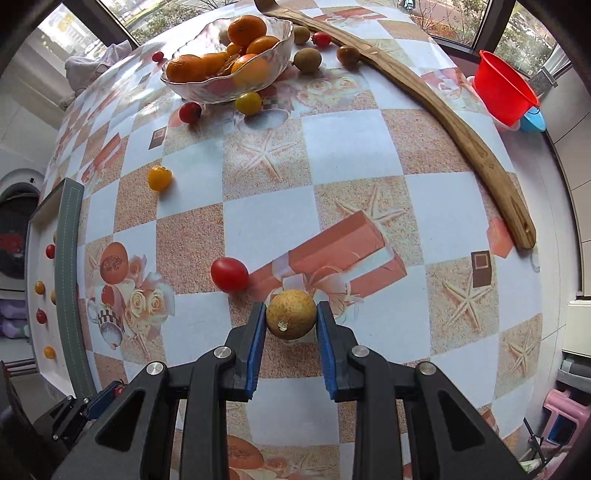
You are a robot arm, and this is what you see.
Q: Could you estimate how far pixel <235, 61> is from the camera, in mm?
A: 146 millimeters from the camera.
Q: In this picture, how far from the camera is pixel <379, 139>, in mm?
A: About 144 millimeters from the camera.
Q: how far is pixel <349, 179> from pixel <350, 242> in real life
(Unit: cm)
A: Close to 4.3 centimeters.
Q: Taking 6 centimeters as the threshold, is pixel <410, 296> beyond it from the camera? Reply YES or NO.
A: YES.
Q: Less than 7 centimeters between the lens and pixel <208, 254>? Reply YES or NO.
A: NO.
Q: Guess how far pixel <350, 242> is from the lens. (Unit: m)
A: 0.138 meters, roughly.
